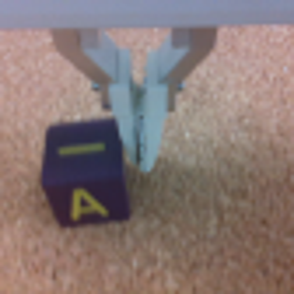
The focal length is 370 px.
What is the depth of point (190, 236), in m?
0.169
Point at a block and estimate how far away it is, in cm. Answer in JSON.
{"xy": [85, 180], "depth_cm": 15.1}
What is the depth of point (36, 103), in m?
0.234
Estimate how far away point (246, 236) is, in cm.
16.7
